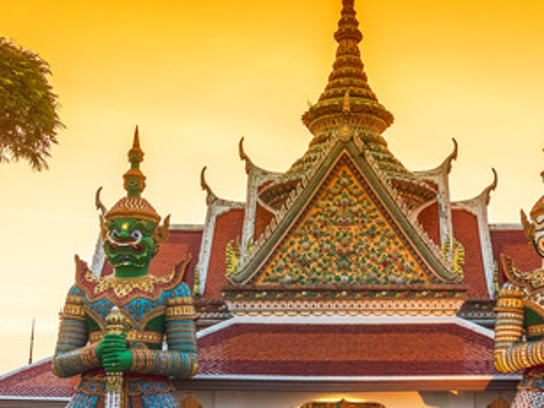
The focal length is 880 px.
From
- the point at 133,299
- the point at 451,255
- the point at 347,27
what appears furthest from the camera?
the point at 347,27

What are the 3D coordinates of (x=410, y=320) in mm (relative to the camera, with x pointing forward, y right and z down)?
(12998, 2070, 1738)

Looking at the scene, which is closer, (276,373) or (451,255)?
(276,373)

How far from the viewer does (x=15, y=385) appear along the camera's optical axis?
13.7 metres

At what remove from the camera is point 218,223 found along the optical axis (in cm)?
1711

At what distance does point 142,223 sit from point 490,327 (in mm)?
6222

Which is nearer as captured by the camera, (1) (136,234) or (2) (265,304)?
(1) (136,234)

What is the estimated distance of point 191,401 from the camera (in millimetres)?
13112

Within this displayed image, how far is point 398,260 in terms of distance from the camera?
43.7 ft

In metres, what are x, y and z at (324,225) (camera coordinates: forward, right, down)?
(13.69, 0.82, 0.33)

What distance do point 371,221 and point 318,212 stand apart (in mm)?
838

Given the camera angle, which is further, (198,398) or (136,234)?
(198,398)

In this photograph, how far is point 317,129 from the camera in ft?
59.6

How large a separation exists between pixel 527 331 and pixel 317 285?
166 inches

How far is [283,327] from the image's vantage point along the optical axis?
13.1m

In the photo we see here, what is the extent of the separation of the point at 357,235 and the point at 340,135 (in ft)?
5.65

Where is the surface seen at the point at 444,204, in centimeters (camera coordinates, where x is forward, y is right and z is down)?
(1609, 318, 0)

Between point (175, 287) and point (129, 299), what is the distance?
21.6 inches

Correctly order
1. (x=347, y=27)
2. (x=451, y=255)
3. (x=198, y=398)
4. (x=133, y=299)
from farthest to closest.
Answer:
(x=347, y=27) → (x=451, y=255) → (x=198, y=398) → (x=133, y=299)

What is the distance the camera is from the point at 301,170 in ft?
52.7

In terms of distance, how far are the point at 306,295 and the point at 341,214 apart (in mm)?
1432

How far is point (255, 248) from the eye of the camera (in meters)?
13.6

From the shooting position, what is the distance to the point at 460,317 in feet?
44.4
